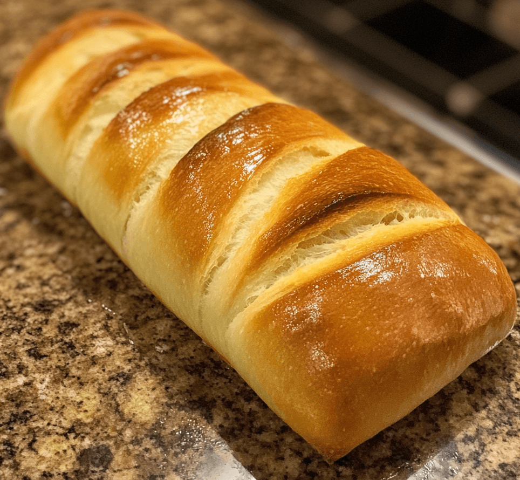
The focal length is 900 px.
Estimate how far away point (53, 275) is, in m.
0.415
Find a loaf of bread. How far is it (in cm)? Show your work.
Pixel: (261, 225)
Endpoints: (35, 52), (458, 372)
Span in pixels = √((458 - 35)² + (372 - 52)²) = 530 px
Real span ≈ 21.0 cm
Depth = focal length × real span / span in pixels = 900 × 21.0 / 530 = 35.7 cm
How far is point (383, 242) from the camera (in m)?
0.344
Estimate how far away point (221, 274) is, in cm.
35.0
